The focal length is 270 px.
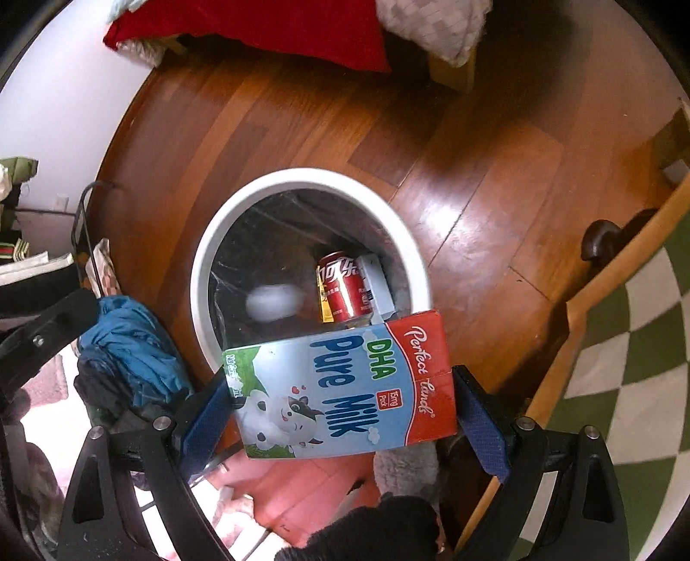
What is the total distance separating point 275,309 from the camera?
13.93 inches

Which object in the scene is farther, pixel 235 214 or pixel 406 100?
pixel 406 100

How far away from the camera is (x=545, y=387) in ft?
0.764

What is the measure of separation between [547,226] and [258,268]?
1.523ft

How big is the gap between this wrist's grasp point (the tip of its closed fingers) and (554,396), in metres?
0.253

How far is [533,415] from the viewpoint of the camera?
0.716ft

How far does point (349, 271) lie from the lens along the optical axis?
1.276ft

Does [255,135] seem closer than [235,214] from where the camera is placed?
No

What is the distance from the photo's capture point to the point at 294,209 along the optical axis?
262mm

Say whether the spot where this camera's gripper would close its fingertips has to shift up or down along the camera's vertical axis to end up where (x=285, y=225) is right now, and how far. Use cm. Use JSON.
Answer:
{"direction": "up", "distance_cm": 11.3}

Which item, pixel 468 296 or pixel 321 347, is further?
pixel 468 296

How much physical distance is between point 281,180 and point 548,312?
447 millimetres

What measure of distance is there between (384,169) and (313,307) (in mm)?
273

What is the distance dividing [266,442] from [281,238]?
0.851 ft

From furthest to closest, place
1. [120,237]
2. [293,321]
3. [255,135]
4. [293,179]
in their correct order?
[120,237] > [255,135] > [293,321] > [293,179]

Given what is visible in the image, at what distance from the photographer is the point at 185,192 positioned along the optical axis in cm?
61.6

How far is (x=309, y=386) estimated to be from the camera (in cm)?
9.6

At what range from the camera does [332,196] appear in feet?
0.711

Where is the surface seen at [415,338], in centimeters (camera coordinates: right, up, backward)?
(2.6, -1.7, -9.4)

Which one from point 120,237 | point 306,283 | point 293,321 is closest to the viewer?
point 293,321

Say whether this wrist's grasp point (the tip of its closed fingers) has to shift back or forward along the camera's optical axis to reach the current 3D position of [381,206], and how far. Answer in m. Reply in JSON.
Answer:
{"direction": "forward", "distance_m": 0.053}

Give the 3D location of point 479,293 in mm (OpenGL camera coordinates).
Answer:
(223, -1, -398)

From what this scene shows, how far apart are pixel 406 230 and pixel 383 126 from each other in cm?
37.9

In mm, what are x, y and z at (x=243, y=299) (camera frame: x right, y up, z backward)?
(-121, -8, -308)

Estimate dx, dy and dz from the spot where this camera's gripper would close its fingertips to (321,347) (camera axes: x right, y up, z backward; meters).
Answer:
(-0.009, 0.016, 0.033)

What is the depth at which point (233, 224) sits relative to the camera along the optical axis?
0.246 meters

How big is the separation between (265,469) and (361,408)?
0.666m
